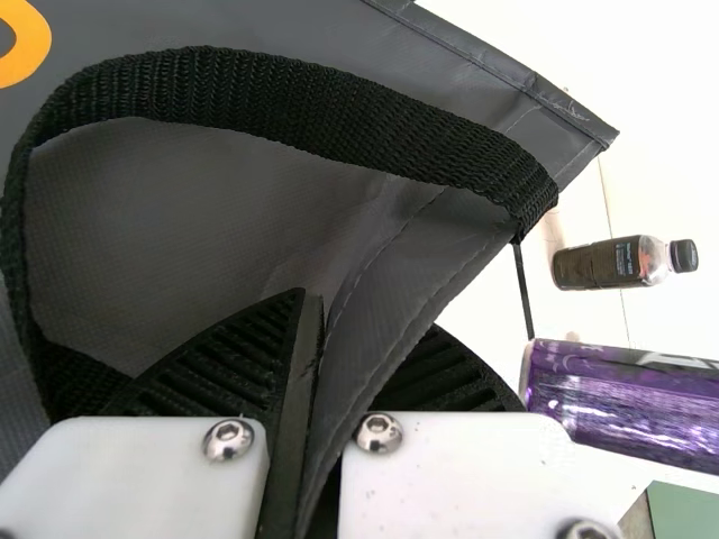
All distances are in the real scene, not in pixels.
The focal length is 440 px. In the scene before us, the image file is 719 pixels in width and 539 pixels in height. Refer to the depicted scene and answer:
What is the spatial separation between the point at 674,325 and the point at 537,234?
302mm

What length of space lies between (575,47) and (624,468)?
645 mm

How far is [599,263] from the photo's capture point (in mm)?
566

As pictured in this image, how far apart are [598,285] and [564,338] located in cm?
9.1

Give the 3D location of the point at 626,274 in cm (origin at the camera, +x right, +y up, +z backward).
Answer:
(32.9, -1.5, -53.6)

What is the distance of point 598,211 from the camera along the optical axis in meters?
0.73

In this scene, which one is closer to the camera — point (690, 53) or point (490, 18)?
point (490, 18)

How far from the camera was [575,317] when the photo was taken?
0.64 m

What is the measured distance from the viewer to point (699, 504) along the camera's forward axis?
1643 millimetres

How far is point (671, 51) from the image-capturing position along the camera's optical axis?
0.67 m

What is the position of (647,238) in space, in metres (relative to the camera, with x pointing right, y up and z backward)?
(0.353, 0.029, -0.532)

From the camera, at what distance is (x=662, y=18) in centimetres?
58.0

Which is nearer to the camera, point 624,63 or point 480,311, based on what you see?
point 480,311

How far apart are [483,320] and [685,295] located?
39.4 centimetres

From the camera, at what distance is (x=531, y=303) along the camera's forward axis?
57.9cm

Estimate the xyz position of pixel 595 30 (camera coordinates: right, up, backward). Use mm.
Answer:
(320, 314, -587)

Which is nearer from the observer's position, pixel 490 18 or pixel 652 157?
pixel 490 18

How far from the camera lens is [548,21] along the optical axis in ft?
1.79

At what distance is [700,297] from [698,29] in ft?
1.27

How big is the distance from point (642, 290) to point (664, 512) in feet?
5.29

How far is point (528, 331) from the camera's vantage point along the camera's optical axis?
56.6 cm
